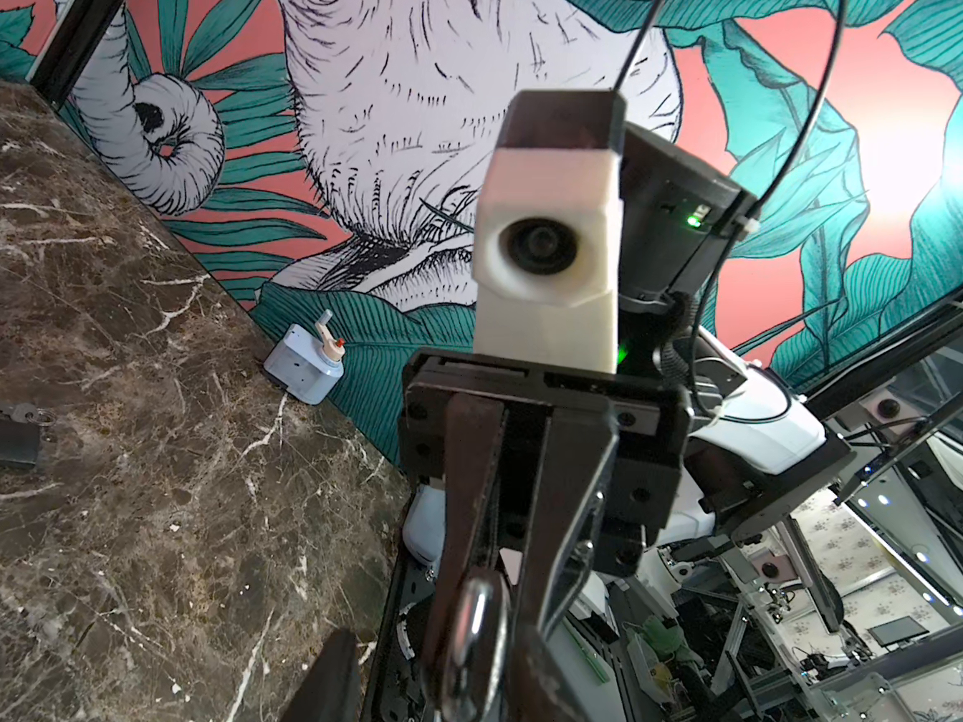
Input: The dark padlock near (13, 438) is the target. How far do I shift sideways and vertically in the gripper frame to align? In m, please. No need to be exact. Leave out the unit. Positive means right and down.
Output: [-0.29, 0.10]
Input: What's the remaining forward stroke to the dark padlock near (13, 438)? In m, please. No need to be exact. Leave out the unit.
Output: 0.23
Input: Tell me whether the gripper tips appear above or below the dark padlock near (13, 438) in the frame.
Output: below
